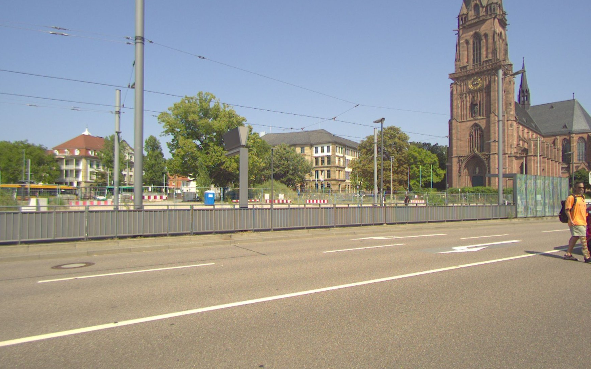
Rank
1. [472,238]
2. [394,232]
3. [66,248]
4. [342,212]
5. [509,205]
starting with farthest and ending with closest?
[509,205], [342,212], [394,232], [472,238], [66,248]

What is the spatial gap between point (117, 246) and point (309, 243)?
5.28 metres

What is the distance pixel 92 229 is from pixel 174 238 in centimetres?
217

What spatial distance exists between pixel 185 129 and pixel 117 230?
188 ft

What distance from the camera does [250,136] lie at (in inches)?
2821

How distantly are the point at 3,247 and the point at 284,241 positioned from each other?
7121 millimetres

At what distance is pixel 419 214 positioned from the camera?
16240mm

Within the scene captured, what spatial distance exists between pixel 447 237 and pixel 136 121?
1032 centimetres

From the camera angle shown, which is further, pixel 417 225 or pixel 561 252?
pixel 417 225

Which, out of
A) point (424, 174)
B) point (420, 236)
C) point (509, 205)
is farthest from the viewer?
point (424, 174)

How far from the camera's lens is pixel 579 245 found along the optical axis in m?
7.45

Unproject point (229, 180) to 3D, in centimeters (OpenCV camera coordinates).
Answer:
(-1416, -87, 7103)

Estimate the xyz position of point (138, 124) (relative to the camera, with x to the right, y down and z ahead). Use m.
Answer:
(-4.68, -1.72, 9.87)

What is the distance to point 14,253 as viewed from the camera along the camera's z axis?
771cm

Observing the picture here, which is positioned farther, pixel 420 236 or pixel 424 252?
pixel 420 236

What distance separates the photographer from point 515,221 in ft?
62.2

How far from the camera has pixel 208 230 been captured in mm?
10794

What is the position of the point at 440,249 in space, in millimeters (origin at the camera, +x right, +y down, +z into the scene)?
(3732, 1597, 8542)

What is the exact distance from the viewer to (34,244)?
27.1 ft

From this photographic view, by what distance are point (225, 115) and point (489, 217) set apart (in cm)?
5405

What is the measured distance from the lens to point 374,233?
12.9m

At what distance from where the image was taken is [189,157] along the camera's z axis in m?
59.4

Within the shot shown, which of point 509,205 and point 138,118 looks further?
point 509,205
